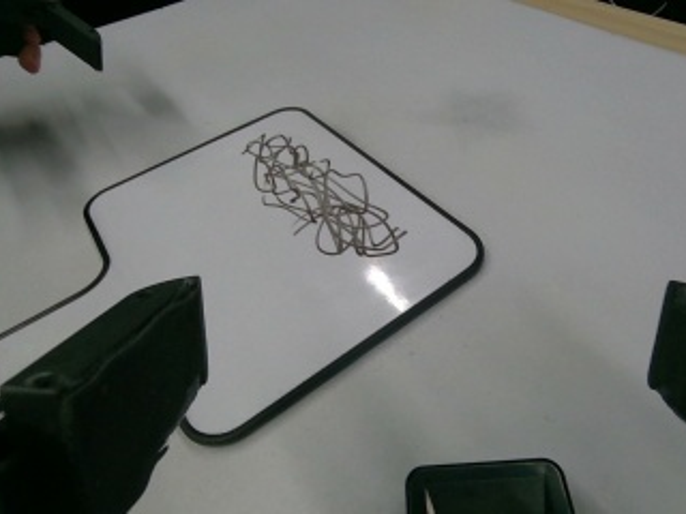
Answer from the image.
| shallower of the small black block at (487, 487) and point (303, 52) | the small black block at (487, 487) |
| the scribble at (322, 198) z distance from camera | 0.275 metres |
| point (269, 131) depth from viewpoint | 0.333 metres |
| distance from the scribble at (322, 198) to the small black block at (487, 487) | 0.181 metres |
| point (5, 48) z distance from camera | 0.328 metres |
| point (93, 56) depth estimate | 0.332 metres |
